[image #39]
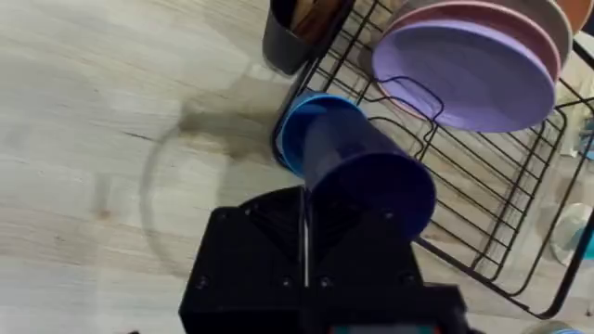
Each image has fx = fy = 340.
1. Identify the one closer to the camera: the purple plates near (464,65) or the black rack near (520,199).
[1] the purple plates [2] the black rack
1
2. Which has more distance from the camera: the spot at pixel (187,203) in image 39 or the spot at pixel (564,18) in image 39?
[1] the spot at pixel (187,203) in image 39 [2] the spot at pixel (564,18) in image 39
1
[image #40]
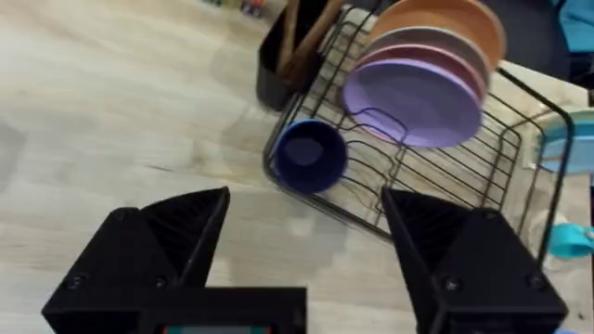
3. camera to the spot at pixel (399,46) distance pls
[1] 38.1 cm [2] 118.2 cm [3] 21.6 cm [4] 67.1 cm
1
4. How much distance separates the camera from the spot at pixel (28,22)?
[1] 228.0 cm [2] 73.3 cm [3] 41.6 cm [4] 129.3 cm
3
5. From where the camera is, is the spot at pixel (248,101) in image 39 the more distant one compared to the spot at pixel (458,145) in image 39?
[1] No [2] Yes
1
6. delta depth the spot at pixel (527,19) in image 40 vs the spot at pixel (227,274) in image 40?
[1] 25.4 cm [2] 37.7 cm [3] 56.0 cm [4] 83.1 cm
4
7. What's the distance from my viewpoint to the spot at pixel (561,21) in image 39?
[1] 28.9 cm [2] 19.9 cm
1
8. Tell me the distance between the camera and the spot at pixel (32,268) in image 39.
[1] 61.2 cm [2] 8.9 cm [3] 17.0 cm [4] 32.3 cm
4
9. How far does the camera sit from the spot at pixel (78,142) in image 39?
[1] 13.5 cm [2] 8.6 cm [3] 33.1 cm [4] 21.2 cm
3
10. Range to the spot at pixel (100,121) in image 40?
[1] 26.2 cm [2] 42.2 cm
2
